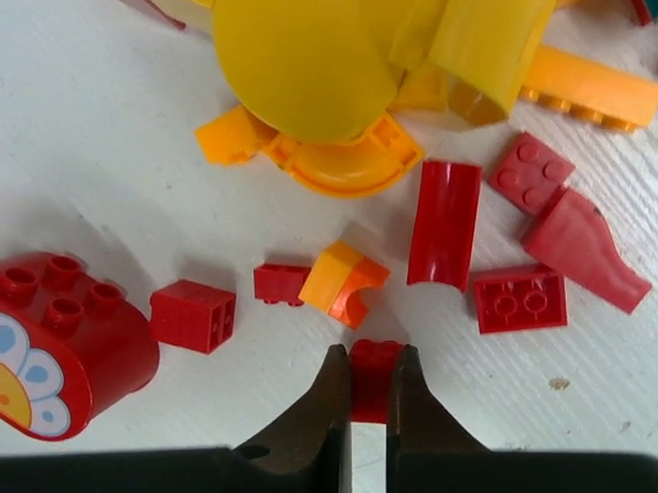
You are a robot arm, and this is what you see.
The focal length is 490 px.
1. Find the true width of the red lego near (x=192, y=316).
25mm
2. depth of the red lego near (x=192, y=316)
144mm
